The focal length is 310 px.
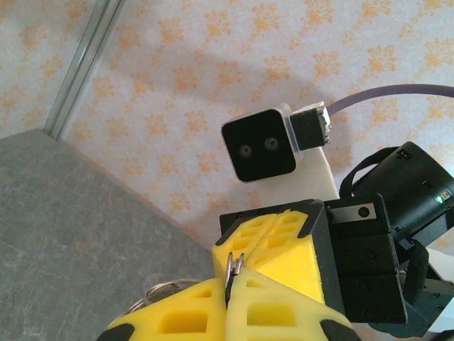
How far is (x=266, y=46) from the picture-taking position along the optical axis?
595 mm

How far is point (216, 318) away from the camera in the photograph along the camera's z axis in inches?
2.44

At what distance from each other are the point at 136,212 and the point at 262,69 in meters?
0.399

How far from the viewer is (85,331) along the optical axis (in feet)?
1.375

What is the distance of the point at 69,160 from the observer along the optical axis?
26.34 inches

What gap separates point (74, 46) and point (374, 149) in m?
0.645

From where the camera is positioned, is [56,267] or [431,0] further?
[431,0]

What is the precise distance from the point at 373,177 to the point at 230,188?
47.8 cm

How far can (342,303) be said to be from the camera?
0.158 meters

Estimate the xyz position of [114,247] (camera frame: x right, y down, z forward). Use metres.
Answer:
(-0.206, 0.142, 0.561)

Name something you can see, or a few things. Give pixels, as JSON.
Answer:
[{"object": "purple cable", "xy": [400, 92]}]

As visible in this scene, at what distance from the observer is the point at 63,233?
0.517m

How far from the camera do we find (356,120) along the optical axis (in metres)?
0.609

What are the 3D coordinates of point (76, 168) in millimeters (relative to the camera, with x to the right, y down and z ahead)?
(-327, -4, 663)

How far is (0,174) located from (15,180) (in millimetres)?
25

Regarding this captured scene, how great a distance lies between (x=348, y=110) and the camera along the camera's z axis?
23.86 inches

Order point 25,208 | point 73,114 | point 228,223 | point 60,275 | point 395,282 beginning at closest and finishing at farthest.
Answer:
point 395,282, point 228,223, point 60,275, point 25,208, point 73,114

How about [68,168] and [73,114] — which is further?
[73,114]
